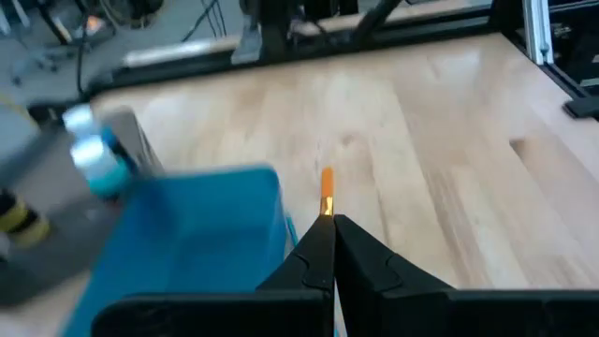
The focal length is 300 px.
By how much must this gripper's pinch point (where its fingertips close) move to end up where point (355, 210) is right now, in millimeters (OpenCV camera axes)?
(40, 17, 176)

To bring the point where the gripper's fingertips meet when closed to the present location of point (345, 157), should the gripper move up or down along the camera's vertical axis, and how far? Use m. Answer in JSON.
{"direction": "up", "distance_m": 0.035}

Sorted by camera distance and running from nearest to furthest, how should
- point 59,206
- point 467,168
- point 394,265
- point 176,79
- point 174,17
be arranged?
point 394,265
point 467,168
point 59,206
point 176,79
point 174,17

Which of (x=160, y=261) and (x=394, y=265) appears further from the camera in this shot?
(x=160, y=261)

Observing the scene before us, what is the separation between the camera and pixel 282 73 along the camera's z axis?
0.503 metres

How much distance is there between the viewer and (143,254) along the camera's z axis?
0.256 meters

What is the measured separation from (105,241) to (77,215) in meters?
0.103

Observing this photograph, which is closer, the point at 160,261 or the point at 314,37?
the point at 160,261

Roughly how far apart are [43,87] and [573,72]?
4.066 meters

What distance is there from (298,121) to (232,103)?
12.4cm

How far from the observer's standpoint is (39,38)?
3.501 meters

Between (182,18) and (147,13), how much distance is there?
767mm

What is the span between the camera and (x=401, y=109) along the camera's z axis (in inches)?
14.91

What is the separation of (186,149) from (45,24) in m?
4.514

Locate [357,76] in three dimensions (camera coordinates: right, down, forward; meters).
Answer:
(0.082, -0.143, 0.453)

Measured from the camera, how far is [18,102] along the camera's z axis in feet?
9.494

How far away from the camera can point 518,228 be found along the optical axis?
9.59 inches

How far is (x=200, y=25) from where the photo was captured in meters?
3.508

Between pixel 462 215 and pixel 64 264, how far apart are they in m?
0.355

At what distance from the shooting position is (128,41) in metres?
3.577

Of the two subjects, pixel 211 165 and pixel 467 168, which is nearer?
pixel 467 168

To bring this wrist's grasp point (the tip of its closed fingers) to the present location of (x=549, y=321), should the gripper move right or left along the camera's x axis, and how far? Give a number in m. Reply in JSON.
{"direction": "right", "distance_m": 0.019}

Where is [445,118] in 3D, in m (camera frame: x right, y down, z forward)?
(0.168, -0.062, 0.353)

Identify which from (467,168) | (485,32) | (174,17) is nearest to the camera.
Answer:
(467,168)

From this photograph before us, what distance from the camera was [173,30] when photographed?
3.565 metres

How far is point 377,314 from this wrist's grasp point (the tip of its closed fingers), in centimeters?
5.1

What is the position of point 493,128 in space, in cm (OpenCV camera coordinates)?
(20.8, -4.7, 32.7)
